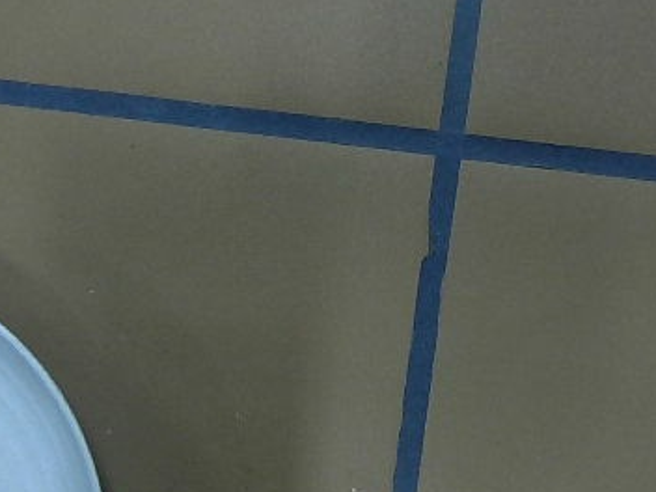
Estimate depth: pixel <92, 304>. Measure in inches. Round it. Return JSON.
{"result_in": 14}
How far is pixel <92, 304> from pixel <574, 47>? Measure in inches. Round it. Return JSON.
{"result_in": 9}
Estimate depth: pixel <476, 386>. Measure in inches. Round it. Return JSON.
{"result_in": 13}
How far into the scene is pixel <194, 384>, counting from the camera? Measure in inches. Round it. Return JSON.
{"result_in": 14}
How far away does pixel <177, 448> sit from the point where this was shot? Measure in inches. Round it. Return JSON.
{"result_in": 14}
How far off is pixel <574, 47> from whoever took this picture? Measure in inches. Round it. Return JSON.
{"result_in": 13}
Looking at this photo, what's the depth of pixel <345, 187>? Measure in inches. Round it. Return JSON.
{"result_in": 14}
